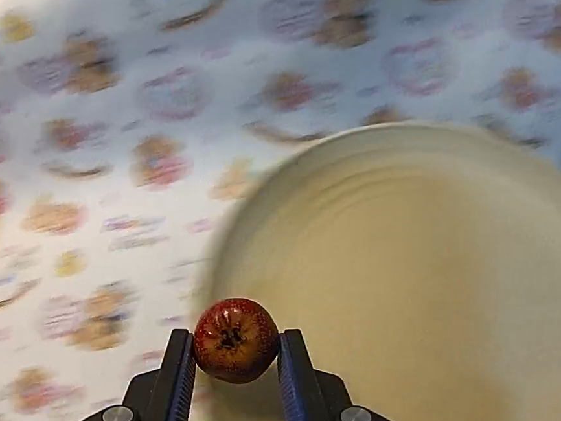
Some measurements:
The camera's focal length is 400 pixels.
Which side of the plate seen at <442, 271> is the red fruit seen at <237, 335> on in the image, left or right?
A: right
B: left
Answer: B
Does the red fruit seen at <237, 335> need to move down or up in the image so that it reaches the plate seen at <442, 271>?
A: up
B: down
Answer: A
Based on the image, is the red fruit seen at <237, 335> more than 6 cm across?
A: No
B: Yes
Answer: A
